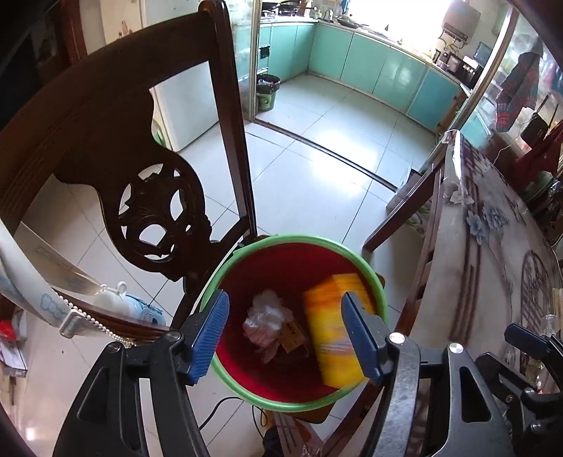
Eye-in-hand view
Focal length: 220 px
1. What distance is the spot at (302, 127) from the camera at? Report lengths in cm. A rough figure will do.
149 cm
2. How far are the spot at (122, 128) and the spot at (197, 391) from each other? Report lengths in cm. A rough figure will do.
93 cm
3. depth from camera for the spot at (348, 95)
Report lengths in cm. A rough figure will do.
192 cm
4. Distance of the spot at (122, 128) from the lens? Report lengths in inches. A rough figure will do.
6 in
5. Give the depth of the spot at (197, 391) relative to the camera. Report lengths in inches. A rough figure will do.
27 in
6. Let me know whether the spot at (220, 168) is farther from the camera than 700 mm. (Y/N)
Y
